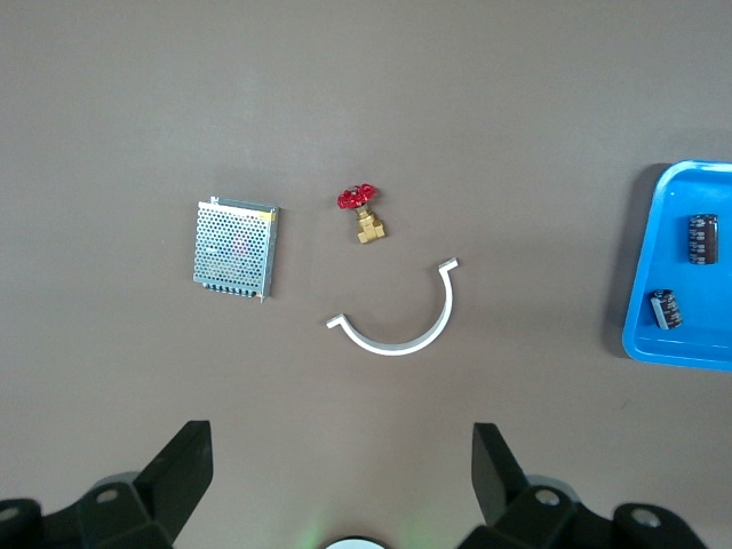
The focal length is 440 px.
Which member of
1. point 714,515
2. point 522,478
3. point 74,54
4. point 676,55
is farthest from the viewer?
point 714,515

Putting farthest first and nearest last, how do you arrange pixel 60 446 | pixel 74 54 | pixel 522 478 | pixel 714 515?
pixel 60 446, pixel 714 515, pixel 74 54, pixel 522 478

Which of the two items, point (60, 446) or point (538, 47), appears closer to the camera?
point (538, 47)

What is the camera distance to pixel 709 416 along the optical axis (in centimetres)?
63.2

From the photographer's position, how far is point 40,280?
663 mm

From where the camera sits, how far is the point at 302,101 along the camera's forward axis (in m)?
0.582

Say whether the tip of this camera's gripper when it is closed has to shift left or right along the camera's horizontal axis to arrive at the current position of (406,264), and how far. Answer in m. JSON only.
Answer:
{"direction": "right", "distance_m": 0.062}

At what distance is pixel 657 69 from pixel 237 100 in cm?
53.4

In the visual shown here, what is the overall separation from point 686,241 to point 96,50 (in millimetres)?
826

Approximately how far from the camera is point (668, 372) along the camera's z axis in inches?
24.51

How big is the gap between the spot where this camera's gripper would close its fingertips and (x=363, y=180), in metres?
0.476

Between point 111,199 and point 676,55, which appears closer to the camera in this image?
point 676,55

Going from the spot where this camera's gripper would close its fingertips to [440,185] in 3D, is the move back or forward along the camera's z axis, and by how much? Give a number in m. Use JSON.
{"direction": "forward", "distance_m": 0.428}

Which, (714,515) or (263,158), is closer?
(263,158)

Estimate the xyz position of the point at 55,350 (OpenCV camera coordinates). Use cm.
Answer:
(-49.0, 11.1, 68.5)

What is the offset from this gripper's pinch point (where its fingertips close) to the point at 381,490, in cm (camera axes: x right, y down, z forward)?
(2.9, 26.9, 53.0)

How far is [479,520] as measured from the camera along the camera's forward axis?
0.693m

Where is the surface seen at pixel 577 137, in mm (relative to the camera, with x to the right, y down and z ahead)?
(267, -182, 567)

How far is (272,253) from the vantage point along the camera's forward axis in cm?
62.2

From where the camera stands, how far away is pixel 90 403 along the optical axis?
70.0 cm

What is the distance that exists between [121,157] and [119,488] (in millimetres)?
623

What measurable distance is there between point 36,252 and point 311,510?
58.1 centimetres

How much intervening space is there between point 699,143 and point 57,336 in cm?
94.6

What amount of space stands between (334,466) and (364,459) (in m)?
0.049

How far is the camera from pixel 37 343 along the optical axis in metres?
0.684

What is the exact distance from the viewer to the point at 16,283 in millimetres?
666

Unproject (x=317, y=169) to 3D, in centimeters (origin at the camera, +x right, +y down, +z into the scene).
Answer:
(-7.1, -14.8, 59.9)
